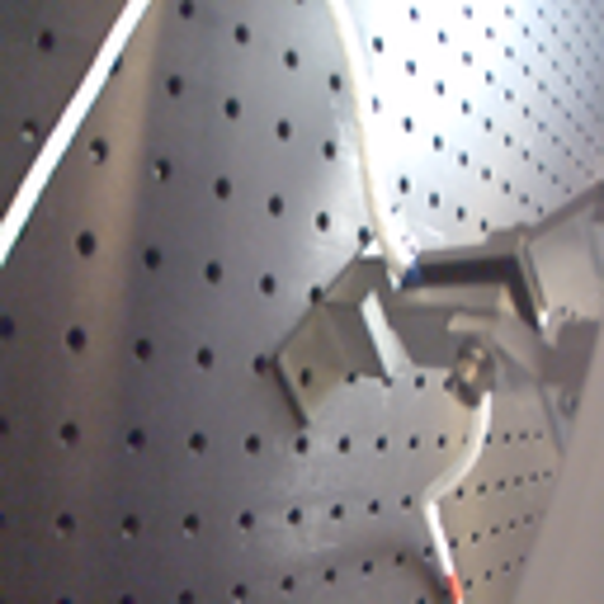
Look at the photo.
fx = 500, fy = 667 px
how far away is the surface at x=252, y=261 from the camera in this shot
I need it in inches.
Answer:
About 7.7 inches
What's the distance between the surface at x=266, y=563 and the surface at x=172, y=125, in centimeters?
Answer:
About 14.1 centimeters
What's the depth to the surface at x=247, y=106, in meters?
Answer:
About 0.191 meters
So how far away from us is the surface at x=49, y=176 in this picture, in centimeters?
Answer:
About 14.7 centimeters
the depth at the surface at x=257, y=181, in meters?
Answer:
About 0.195 meters
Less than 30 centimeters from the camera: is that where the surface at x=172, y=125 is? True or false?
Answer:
True
